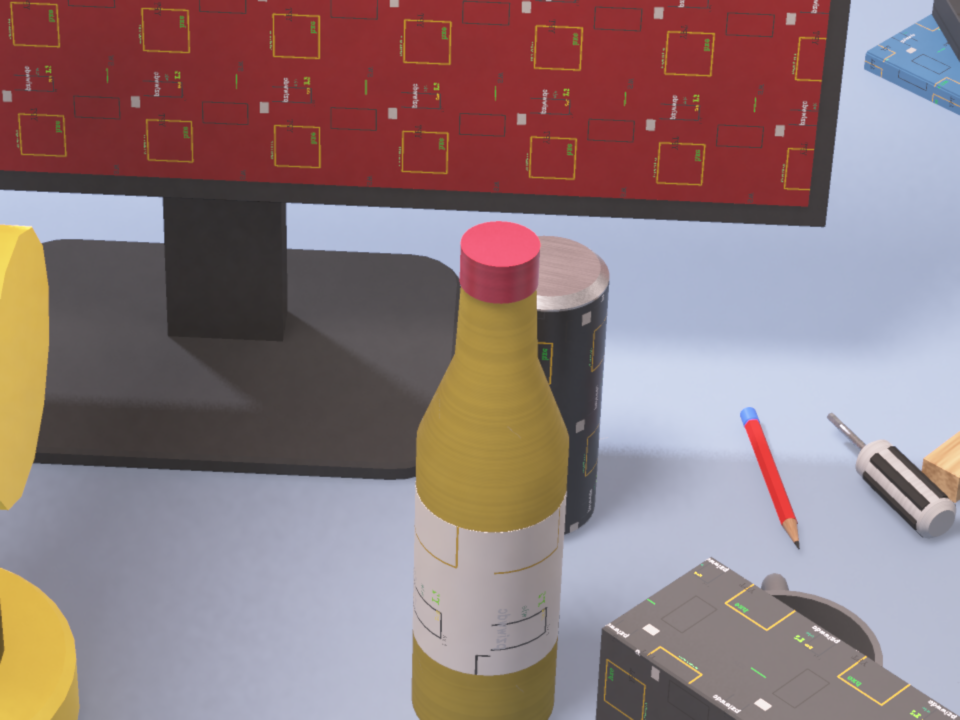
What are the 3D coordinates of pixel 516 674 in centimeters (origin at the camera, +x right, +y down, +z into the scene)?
(1.5, 12.7, 127.7)

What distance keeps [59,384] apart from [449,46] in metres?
0.249

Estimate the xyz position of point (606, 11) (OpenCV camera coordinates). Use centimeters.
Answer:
(5.5, -15.2, 137.5)

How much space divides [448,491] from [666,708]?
0.183 meters

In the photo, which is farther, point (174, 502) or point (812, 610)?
point (174, 502)

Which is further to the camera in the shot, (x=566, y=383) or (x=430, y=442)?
(x=566, y=383)

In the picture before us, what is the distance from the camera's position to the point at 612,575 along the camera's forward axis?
4.550 feet

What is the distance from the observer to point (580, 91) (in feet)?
4.594

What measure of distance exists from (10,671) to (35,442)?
10.7 cm

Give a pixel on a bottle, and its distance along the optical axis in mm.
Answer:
[490, 501], 1220 mm

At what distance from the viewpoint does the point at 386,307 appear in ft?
5.008

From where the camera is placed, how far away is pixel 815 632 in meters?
1.079

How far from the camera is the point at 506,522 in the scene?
1.227 metres

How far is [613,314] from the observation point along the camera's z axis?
60.79 inches

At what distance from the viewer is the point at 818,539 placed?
4.628 feet

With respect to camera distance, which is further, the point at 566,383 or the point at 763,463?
the point at 763,463

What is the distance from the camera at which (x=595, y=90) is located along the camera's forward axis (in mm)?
1400

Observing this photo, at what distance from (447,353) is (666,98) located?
0.178 metres

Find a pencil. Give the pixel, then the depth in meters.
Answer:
[770,473], 1.436 meters
